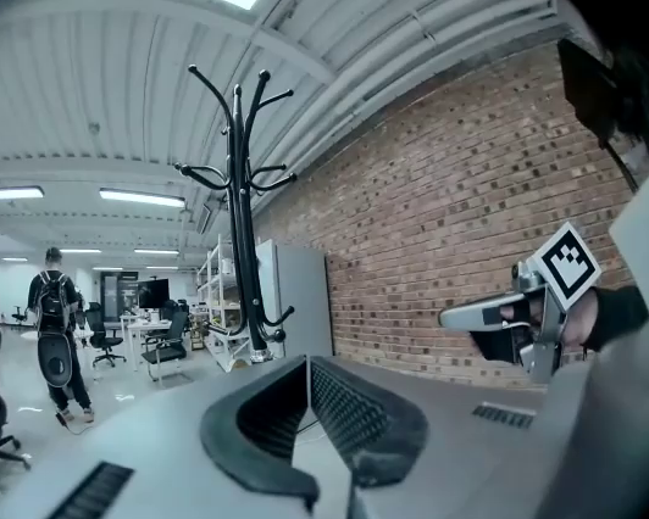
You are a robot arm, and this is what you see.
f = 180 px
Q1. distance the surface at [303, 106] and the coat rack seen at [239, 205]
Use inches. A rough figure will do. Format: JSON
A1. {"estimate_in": 76}

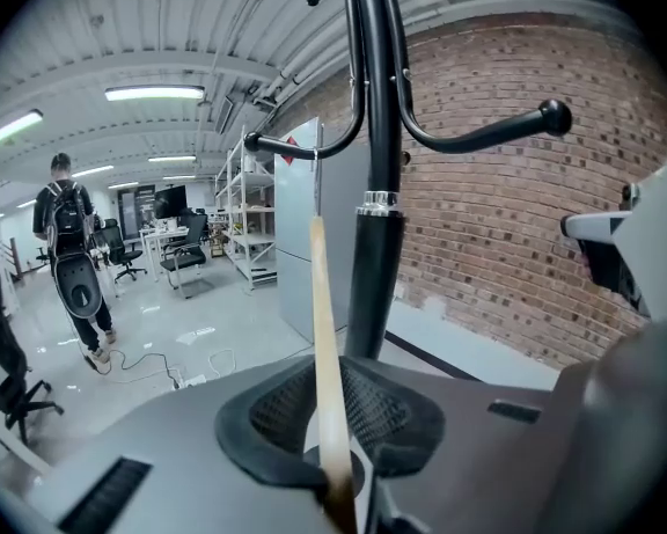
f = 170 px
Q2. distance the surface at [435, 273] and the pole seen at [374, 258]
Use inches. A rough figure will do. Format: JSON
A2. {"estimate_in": 44}

